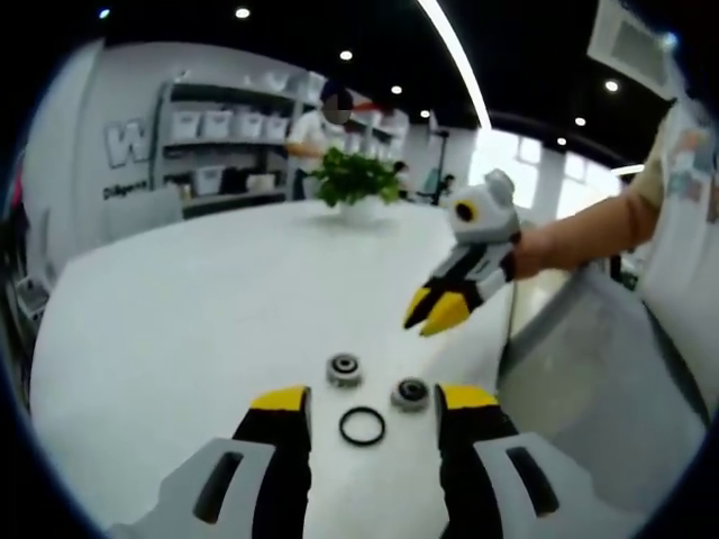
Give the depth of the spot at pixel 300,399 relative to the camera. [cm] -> 9.2 centimetres
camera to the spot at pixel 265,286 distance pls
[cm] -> 42.4 centimetres
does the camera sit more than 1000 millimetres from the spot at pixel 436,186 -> Yes
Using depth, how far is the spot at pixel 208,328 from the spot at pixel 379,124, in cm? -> 394.5 centimetres
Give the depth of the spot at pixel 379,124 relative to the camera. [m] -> 3.294 metres
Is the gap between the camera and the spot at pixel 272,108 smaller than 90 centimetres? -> No
